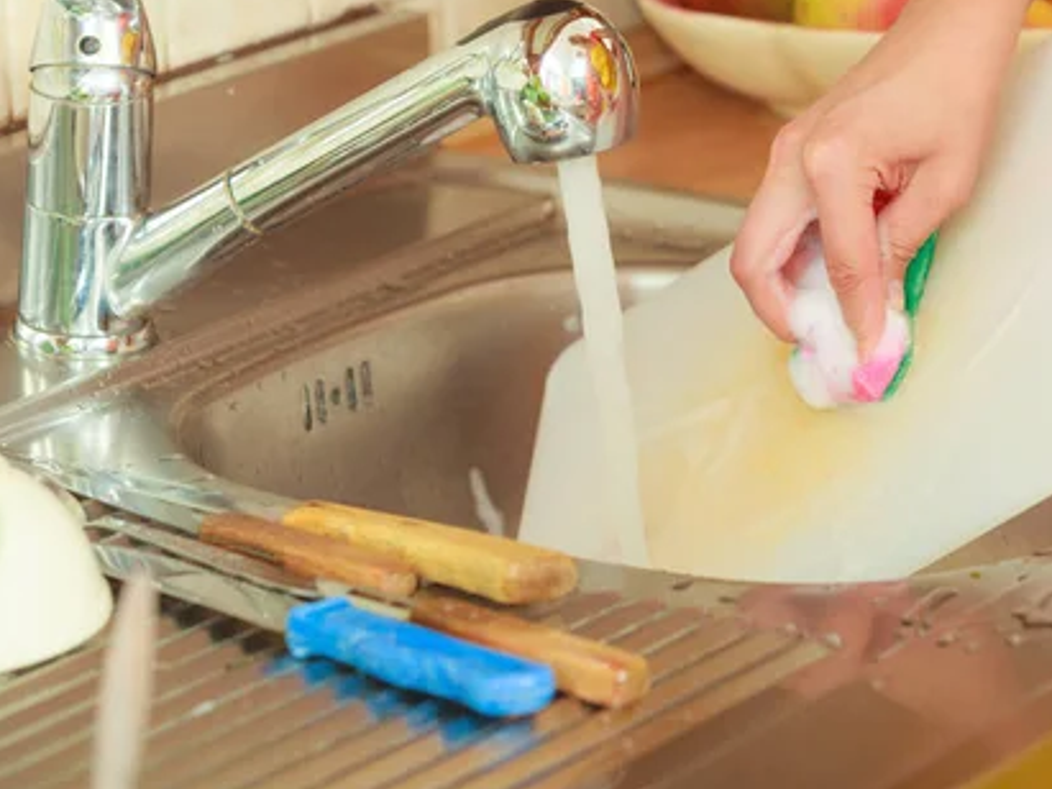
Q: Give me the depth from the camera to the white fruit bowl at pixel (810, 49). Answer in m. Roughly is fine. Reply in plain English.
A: It's about 1.7 m away.
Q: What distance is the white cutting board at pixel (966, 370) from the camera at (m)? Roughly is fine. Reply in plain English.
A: 1.5 m.
